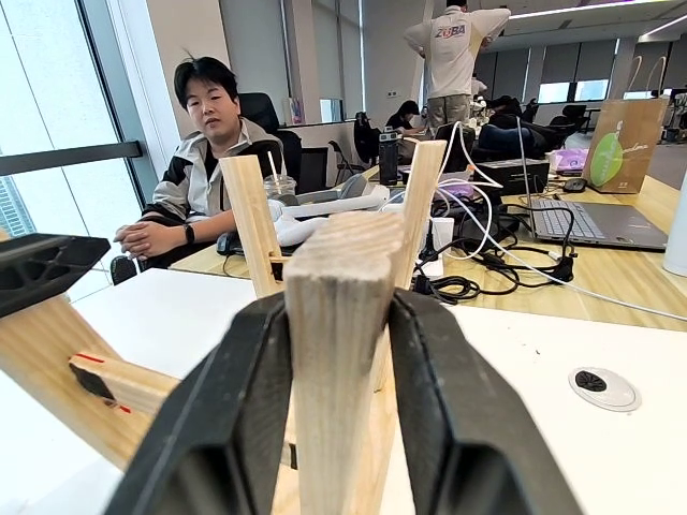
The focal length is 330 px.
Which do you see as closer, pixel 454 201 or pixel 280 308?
pixel 280 308

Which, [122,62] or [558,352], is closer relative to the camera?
[558,352]

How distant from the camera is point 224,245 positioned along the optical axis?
0.73 metres

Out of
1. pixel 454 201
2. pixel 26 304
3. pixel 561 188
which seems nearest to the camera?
pixel 26 304

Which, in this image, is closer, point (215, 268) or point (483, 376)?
point (483, 376)

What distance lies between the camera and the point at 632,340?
0.38 m

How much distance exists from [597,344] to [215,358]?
44.6 cm

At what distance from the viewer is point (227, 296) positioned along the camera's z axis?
54.6cm

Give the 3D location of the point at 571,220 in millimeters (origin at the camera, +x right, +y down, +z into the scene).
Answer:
(506, -128, 721)

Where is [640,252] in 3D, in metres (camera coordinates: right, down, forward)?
(0.554, -0.048, 0.604)

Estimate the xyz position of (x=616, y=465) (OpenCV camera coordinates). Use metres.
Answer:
(0.212, 0.144, 0.249)

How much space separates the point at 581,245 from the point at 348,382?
74.3 centimetres

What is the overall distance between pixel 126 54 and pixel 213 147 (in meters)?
0.71

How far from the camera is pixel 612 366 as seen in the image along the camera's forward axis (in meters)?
0.34

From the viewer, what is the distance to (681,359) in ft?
1.12

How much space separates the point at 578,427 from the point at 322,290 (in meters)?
0.32

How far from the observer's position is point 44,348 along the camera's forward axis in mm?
162

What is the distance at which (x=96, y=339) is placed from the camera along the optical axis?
0.18 m

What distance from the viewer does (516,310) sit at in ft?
1.52

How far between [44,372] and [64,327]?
0.076ft

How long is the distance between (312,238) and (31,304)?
14.7 cm

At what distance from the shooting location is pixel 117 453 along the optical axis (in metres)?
0.18

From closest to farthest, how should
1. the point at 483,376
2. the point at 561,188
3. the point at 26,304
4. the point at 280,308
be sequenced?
the point at 483,376 < the point at 280,308 < the point at 26,304 < the point at 561,188
